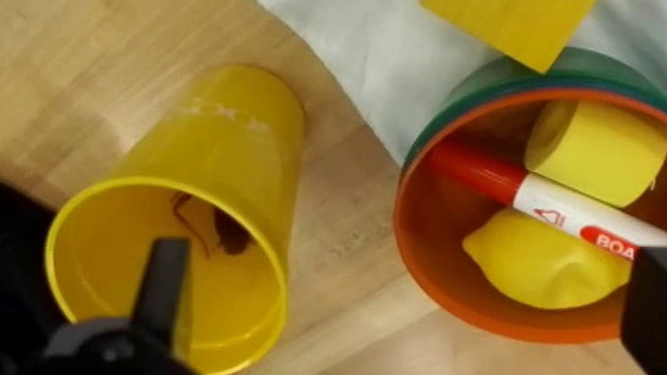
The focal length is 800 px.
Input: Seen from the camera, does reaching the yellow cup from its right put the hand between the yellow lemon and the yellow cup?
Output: yes
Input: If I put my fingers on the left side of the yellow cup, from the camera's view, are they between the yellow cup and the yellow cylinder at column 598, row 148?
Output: no
